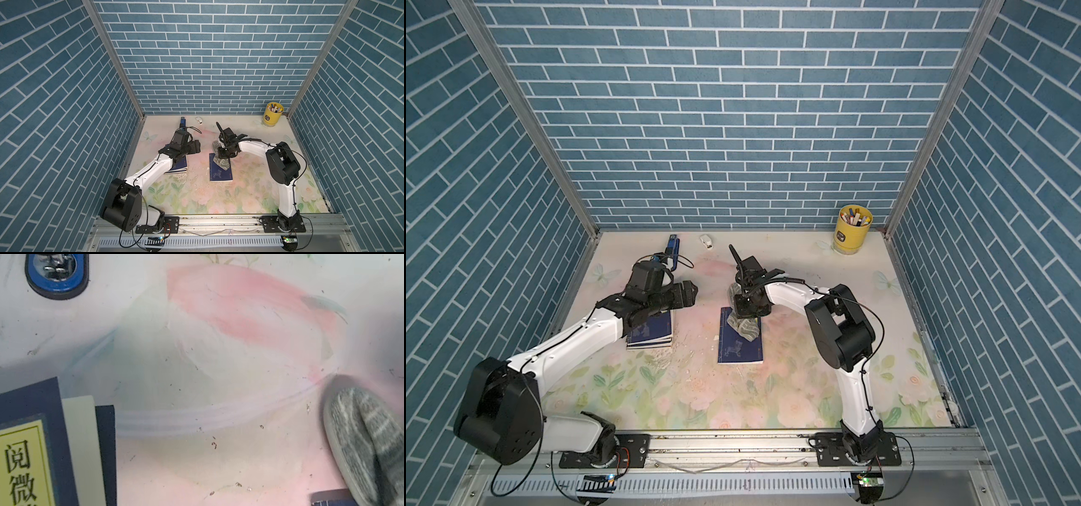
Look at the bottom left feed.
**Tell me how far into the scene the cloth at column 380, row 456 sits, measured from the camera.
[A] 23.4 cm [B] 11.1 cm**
A

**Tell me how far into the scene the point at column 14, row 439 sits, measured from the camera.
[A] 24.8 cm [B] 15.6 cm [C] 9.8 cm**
B

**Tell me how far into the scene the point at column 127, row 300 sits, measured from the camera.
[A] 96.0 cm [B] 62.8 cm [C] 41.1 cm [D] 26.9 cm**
D

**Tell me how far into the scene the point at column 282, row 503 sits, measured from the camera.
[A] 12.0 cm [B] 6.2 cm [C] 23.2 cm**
C

